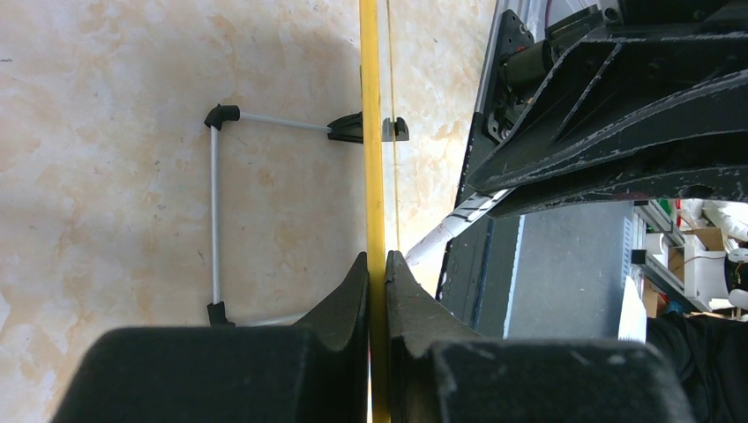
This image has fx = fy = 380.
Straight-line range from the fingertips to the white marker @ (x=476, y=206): 0.053 metres.
